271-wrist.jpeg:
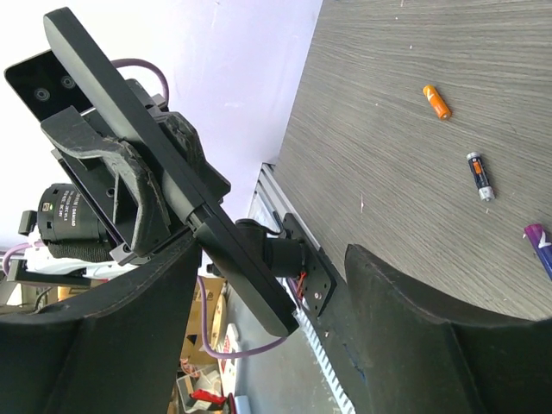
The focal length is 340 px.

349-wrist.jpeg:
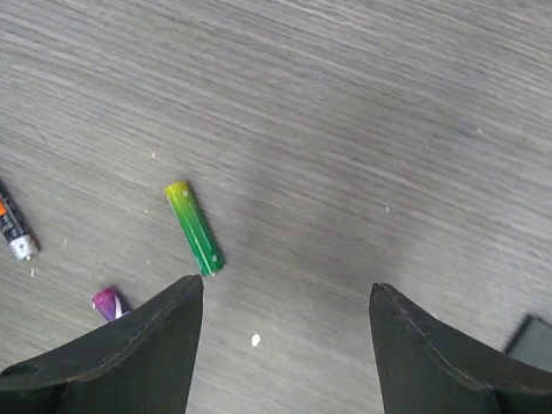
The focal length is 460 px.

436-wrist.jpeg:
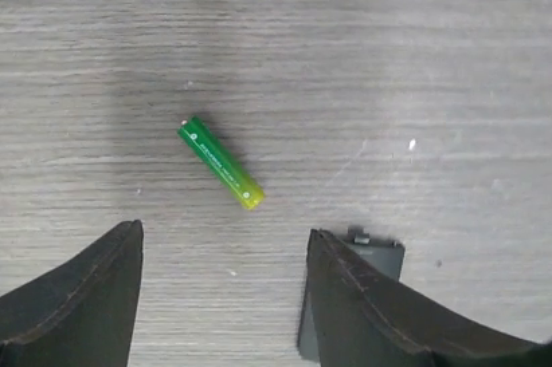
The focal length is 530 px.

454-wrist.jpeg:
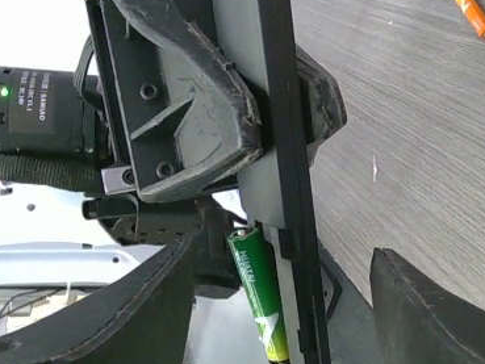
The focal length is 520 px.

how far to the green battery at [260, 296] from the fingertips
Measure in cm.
1.8 cm.
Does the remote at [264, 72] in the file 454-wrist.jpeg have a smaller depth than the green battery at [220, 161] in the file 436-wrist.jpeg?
Yes.
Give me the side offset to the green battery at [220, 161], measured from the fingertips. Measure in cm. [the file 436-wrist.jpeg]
0.2 cm left.
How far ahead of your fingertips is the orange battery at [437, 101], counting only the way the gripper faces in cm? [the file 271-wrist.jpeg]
20.0 cm.
